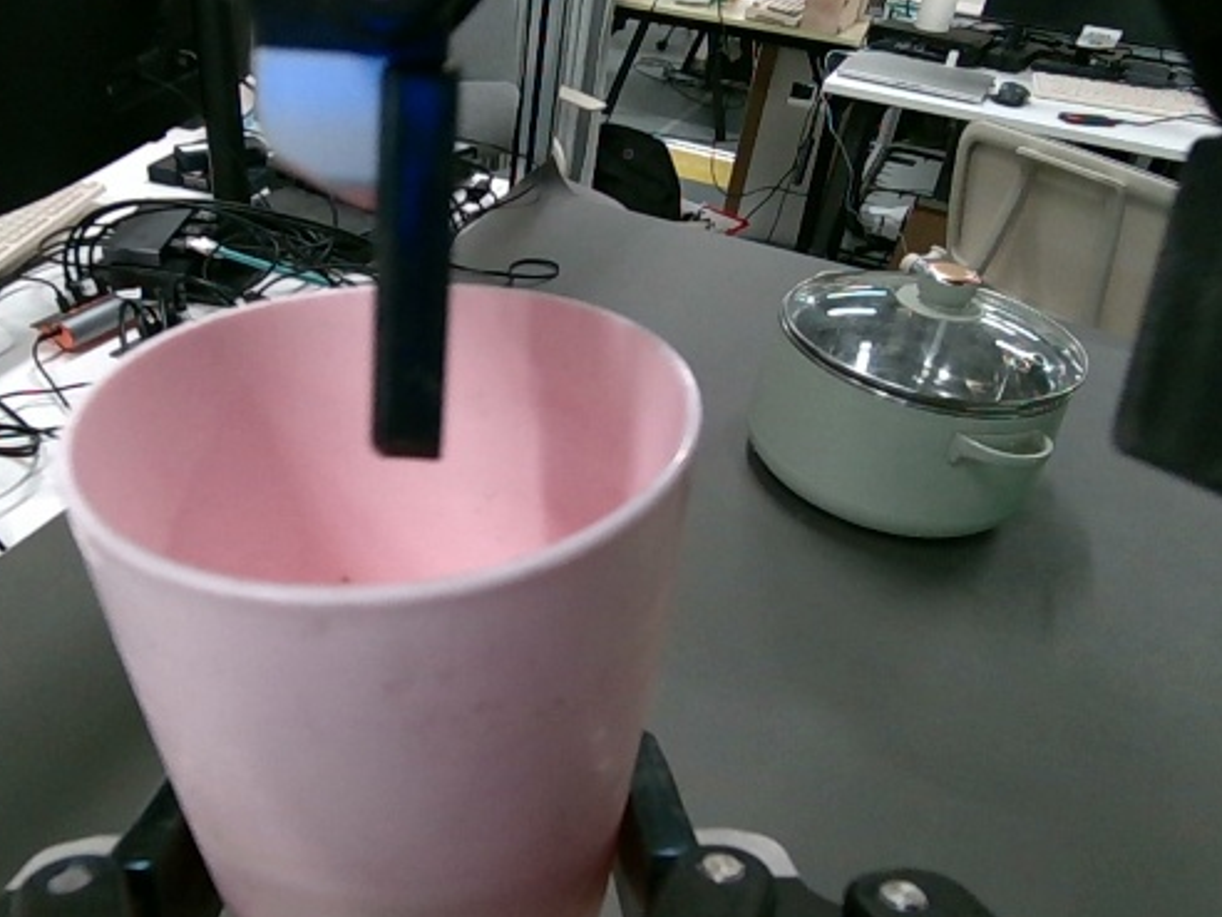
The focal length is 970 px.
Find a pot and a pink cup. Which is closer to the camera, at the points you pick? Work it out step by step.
Pot: pixel (912, 391), depth ≈ 70.8 cm
Pink cup: pixel (388, 657), depth ≈ 8.2 cm
Depths: 8.2 < 70.8
Answer: pink cup
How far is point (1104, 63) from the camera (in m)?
2.22
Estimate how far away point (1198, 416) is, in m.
0.11
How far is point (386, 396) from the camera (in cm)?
11.5
